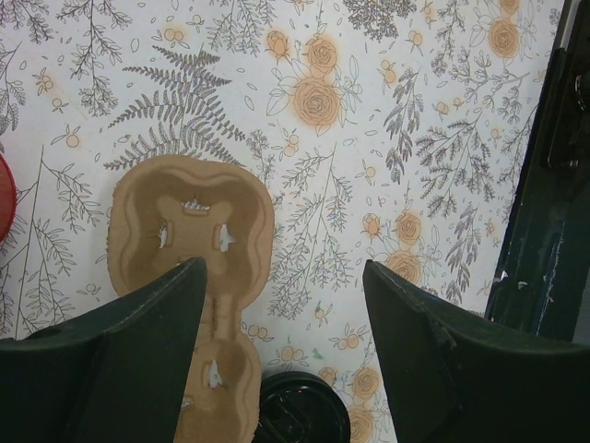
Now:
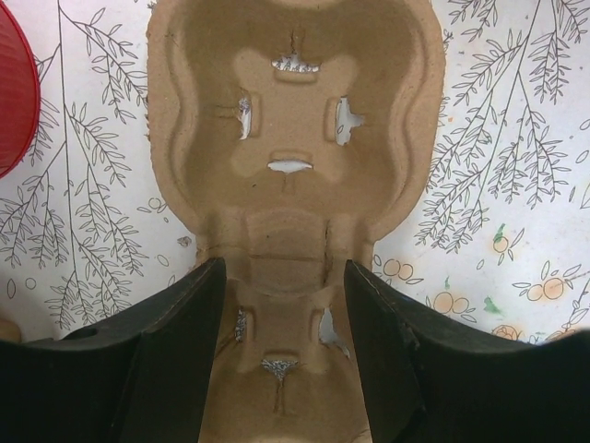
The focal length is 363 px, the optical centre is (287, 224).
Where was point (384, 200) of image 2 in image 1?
[243, 287]
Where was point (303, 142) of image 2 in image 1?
[197, 250]
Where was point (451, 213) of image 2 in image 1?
[289, 294]
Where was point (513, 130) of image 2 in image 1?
[321, 246]
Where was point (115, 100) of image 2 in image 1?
[72, 218]
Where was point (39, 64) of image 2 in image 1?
[18, 192]
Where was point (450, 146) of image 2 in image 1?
[286, 254]
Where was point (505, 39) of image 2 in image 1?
[312, 198]
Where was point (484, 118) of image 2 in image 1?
[304, 239]
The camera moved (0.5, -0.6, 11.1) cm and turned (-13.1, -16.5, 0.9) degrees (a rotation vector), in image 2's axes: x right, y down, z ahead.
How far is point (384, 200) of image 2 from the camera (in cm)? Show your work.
Same point in image 1: (243, 287)
Lens distortion: small
Without the rotation = (243, 287) rotated by (13.1, 16.5, -0.9) degrees = (349, 203)
Parallax in x = 349 - 384 = -35 px
Pixels from centre = 349 - 287 = 62 px
Depth = (focal length * move right - pixels from centre * move ahead) / parallax = (363 * 0.5 - 62 * 11.1) / (-35) = (181.5 - 688.2) / (-35) = -506.7 / (-35) = 14.5 cm
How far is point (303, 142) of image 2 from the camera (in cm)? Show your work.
Same point in image 1: (197, 250)
Lens distortion: small
Without the rotation = (197, 250) rotated by (13.1, 16.5, -0.9) degrees = (303, 167)
Parallax in y = 167 - 142 = 25 px
Pixels from centre = 167 - 224 = -57 px
Depth = (focal length * move down - pixels from centre * move ahead) / parallax = (363 * (-0.6) - (-57) * 11.1) / 25 = (-217.8 - (-632.7)) / 25 = 414.9 / 25 = 16.6 cm
